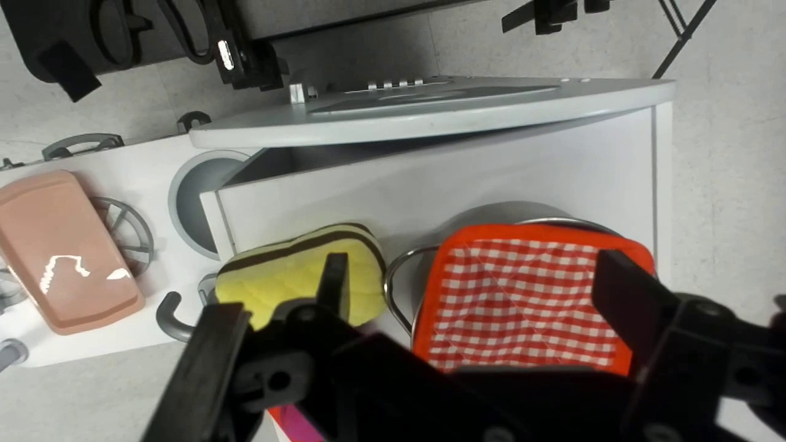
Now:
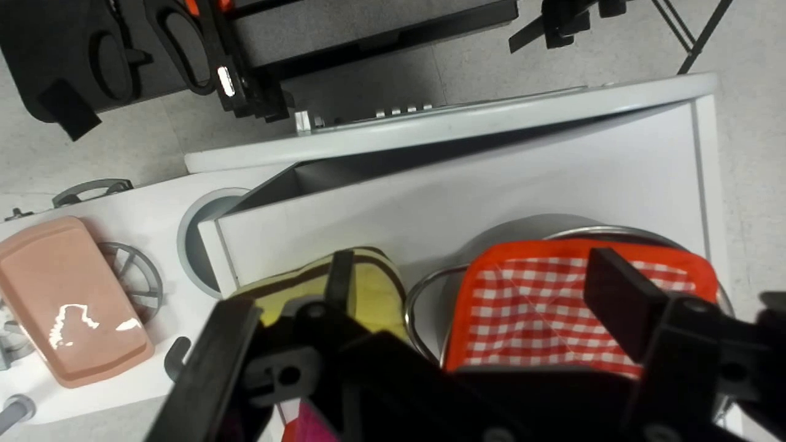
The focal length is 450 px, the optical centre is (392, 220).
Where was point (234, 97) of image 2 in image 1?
[233, 70]
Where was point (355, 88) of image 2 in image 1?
[348, 52]
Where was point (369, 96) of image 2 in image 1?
[362, 62]
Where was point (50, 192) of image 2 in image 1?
[36, 141]
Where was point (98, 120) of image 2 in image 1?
[98, 83]
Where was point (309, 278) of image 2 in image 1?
[301, 249]
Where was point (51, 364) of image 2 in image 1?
[44, 311]
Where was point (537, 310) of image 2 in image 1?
[499, 284]
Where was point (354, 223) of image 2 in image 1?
[343, 200]
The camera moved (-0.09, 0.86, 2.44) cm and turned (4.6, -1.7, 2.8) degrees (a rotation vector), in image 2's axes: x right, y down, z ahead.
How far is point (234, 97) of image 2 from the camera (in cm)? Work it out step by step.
Match in image 1: (233, 70)
Lens distortion: small
Corrected for the turn = (233, 70) rotated by (-4.6, 1.7, -2.8) degrees = (245, 118)
Disparity in y = 118 - 97 = 21 px
Pixels from centre = 118 - 220 = -102 px
Depth = (focal length * move down - pixels from centre * move ahead) / disparity = (450 * 0.86 - (-102) * 2.44) / 21 = (387 - (-248.88)) / 21 = 635.88 / 21 = 30.3 cm
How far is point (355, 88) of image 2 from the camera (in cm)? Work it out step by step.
Match in image 1: (348, 52)
Lens distortion: small
Corrected for the turn = (348, 52) rotated by (-4.6, 1.7, -2.8) degrees = (355, 94)
Disparity in y = 94 - 88 = 6 px, too small to triangulate
Depth by eye: about 103.7 cm
